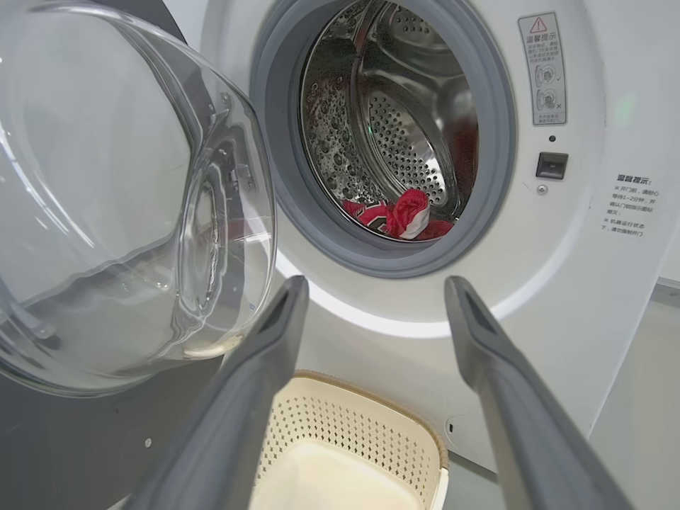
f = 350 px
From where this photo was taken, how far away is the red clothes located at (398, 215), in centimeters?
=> That's 46.4cm.
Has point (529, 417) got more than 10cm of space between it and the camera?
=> Nope
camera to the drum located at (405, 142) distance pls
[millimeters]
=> Depth: 695mm.
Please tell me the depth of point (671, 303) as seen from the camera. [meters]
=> I'd say 0.735m.
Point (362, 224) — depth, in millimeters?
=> Roughly 507mm from the viewpoint.
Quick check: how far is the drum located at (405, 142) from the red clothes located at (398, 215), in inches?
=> Best guess: 11.6in.
